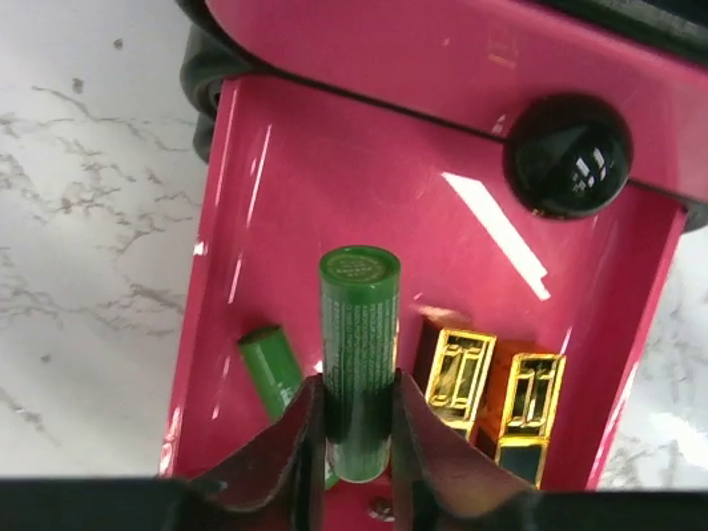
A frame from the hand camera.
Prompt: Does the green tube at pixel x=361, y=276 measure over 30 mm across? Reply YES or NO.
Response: NO

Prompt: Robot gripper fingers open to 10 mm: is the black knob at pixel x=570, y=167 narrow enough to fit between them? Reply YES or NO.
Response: NO

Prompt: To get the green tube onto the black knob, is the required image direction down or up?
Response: up

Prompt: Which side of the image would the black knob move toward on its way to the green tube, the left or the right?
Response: left

